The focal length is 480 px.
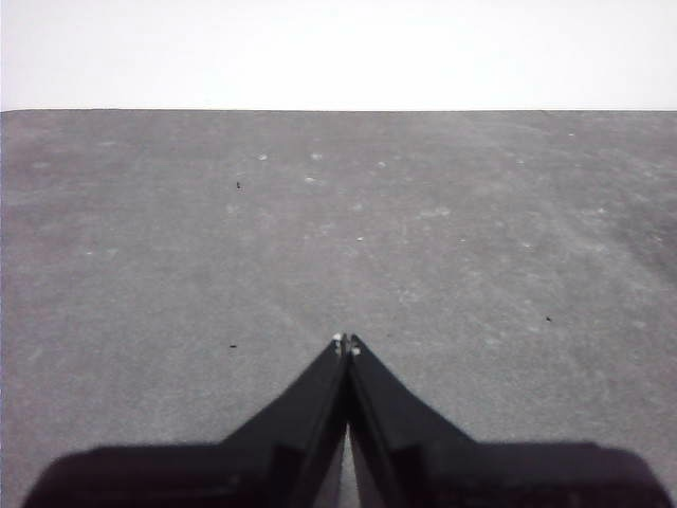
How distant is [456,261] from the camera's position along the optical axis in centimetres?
40.9

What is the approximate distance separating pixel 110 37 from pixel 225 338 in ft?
1.819

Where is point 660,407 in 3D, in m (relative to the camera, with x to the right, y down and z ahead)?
(0.185, 0.090, 0.283)

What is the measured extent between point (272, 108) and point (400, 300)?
0.500m

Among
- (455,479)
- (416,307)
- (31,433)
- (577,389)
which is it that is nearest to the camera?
(455,479)

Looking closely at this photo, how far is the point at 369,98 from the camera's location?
77.6 centimetres

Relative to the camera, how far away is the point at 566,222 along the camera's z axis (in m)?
0.482

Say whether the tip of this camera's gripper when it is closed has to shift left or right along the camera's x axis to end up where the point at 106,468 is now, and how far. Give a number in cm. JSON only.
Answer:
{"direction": "left", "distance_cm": 2.7}

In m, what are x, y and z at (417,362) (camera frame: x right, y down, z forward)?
(0.045, 0.068, 0.304)

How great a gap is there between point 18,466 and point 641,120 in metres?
0.951

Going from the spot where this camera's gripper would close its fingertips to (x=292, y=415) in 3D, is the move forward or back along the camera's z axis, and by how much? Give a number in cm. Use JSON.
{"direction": "back", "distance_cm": 4.5}

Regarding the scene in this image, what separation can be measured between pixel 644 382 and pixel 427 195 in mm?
281

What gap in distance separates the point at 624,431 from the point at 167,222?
380 millimetres

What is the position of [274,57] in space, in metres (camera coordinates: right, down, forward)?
(-0.106, -0.293, 0.716)

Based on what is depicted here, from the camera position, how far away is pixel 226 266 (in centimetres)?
38.3

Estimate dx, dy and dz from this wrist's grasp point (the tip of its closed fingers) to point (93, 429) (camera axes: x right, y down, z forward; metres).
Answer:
(-0.131, 0.064, 0.118)

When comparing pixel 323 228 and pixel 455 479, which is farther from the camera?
pixel 323 228

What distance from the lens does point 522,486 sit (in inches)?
2.05

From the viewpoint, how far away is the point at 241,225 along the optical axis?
440 millimetres

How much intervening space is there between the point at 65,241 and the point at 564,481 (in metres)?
0.434

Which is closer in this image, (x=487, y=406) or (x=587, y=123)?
(x=487, y=406)

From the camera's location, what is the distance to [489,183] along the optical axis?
1.826 ft

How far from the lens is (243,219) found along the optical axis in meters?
0.450

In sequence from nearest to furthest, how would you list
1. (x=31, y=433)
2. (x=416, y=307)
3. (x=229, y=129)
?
(x=31, y=433) < (x=416, y=307) < (x=229, y=129)

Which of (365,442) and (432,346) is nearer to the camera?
(365,442)

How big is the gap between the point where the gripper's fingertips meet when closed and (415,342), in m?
0.195

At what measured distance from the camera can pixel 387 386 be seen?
0.324 ft
